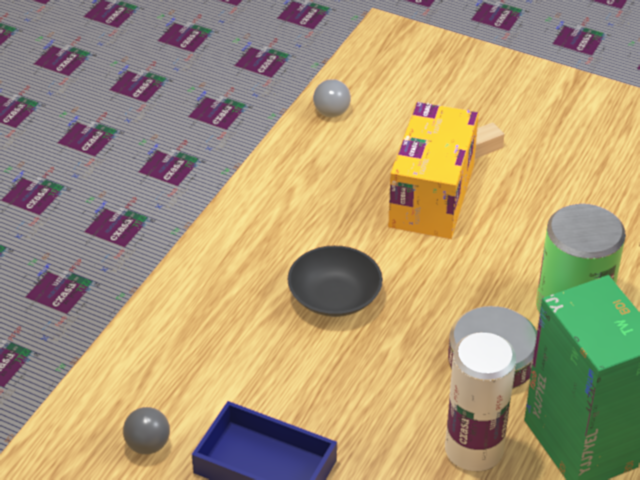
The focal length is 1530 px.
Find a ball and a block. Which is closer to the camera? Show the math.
Ball: pixel (146, 430), depth: about 135.4 cm
Block: pixel (488, 140), depth: about 166.5 cm
Compare the depths: 135.4 < 166.5
Answer: ball
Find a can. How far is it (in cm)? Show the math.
Pixel: (479, 401)
Edges: (449, 399), (509, 405)
Span in pixels = sqrt((509 - 449)^2 + (405 - 399)^2) = 60 px
Real span: about 5.2 cm
Depth = focal length * real span / span in pixels = 1530 * 5.2 / 60 = 132.6 cm
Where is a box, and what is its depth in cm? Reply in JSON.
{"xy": [587, 381], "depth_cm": 126.3}
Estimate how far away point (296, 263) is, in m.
1.52
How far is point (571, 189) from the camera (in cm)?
163.9
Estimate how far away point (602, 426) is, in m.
1.30
